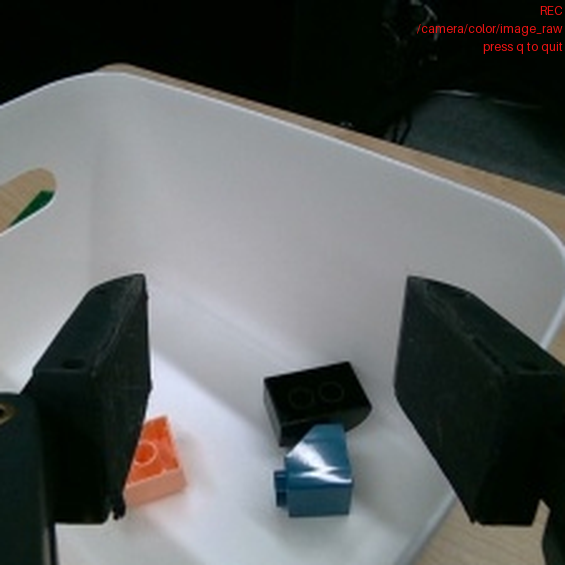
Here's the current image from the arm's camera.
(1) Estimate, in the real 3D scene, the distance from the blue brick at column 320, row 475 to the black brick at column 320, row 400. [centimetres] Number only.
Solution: 4.4
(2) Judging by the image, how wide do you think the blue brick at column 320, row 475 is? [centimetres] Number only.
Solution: 2.8
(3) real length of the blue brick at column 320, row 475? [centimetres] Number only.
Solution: 4.0
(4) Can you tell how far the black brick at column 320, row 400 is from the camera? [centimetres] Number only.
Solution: 27.3
